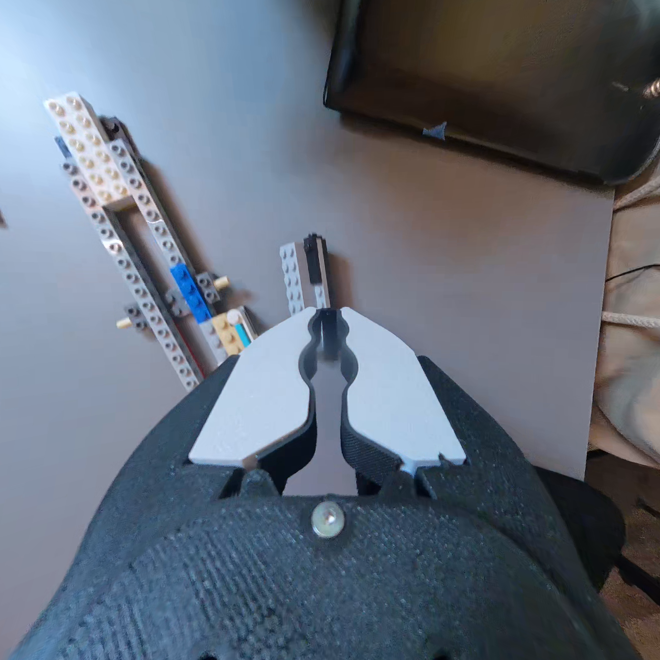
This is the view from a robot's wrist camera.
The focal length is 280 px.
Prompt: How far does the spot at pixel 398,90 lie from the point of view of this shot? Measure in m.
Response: 0.15

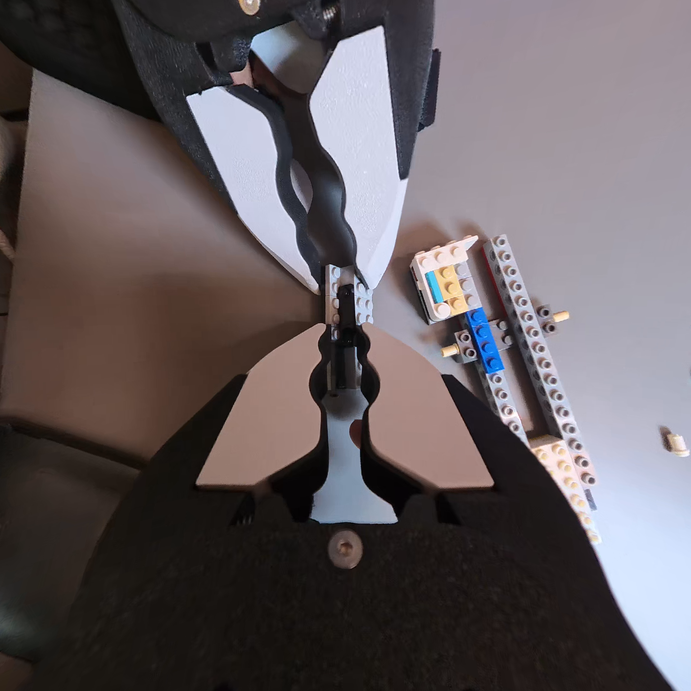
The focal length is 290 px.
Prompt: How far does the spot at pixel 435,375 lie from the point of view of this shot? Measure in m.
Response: 0.09

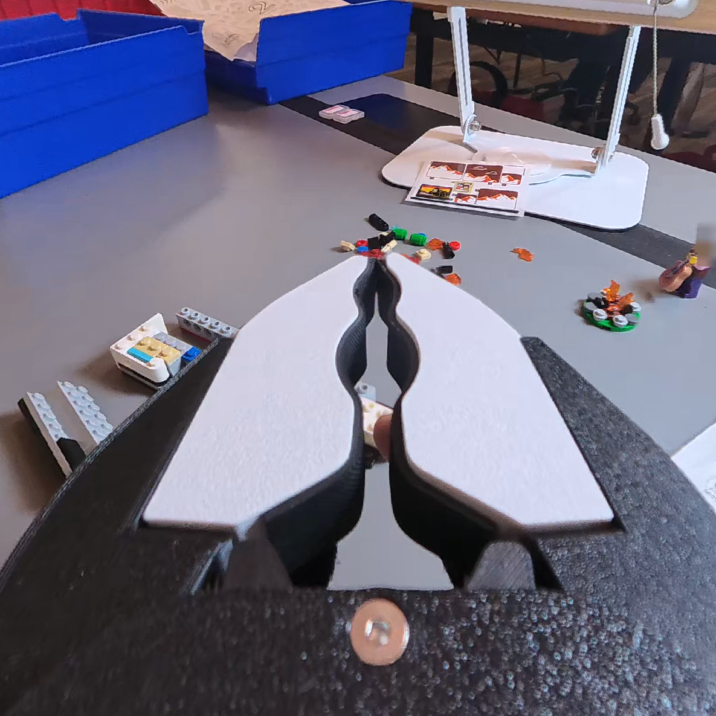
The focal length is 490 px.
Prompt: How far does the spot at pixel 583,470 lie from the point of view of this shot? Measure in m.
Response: 0.07

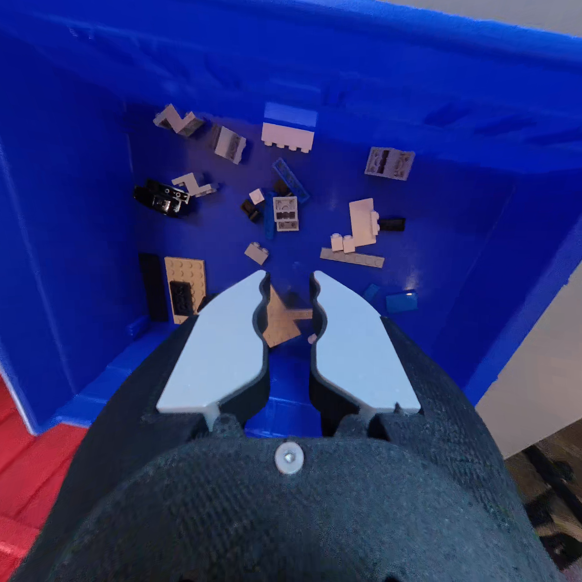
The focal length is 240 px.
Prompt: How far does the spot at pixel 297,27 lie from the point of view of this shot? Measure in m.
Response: 0.07

